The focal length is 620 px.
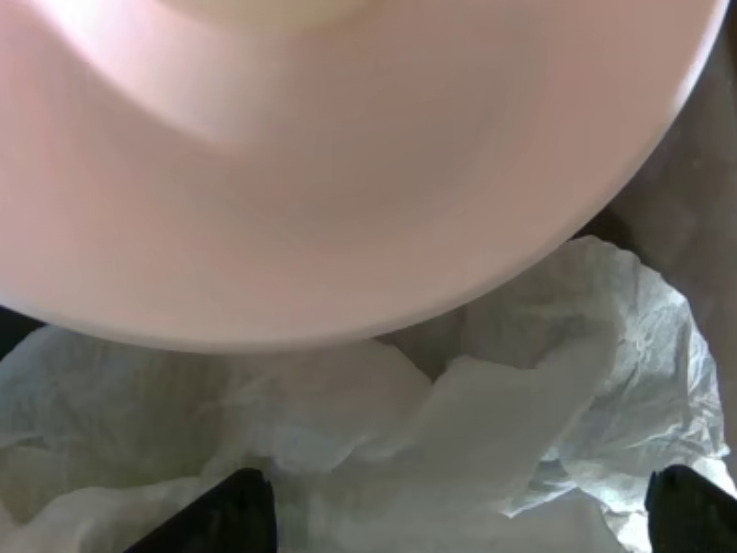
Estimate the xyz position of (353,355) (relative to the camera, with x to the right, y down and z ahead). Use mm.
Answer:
(-2, 14, 109)

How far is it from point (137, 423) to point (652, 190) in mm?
103

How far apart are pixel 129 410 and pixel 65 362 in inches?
0.55

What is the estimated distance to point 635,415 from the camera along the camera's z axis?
10.1 cm

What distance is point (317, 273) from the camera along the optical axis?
0.270ft

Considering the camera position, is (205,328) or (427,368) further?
(427,368)

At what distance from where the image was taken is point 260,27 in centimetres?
11.1

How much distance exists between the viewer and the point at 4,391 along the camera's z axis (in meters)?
0.112

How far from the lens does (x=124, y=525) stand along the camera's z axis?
99 millimetres

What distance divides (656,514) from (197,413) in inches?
3.01

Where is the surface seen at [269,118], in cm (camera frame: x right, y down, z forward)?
(-1.7, -2.8, 11.1)

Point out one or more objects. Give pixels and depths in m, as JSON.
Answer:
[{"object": "crumpled white napkin", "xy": [472, 423], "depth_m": 0.098}]

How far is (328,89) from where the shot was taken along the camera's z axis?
4.39 inches

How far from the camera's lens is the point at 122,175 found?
94 mm

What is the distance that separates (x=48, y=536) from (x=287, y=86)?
0.265ft

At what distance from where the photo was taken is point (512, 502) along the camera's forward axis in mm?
97

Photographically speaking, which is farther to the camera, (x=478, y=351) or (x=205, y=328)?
(x=478, y=351)
